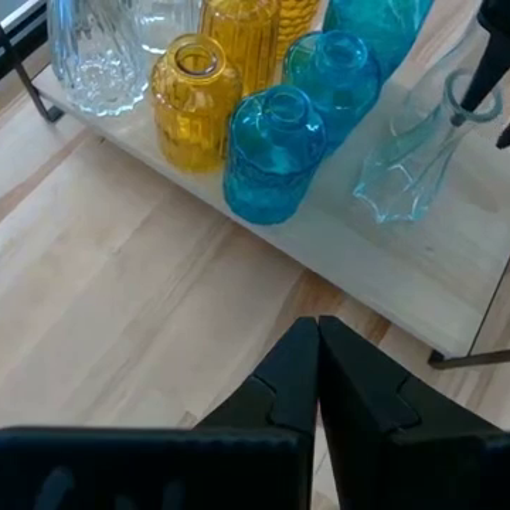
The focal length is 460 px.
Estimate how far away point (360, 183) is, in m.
0.38
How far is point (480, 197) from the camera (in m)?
0.40
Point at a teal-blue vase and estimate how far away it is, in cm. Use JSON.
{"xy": [330, 68], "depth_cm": 29.3}
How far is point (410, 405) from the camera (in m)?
0.06
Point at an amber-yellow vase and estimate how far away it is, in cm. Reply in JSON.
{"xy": [196, 82], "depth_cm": 27.5}
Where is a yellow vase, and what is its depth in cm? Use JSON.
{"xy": [240, 21], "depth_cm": 29.8}
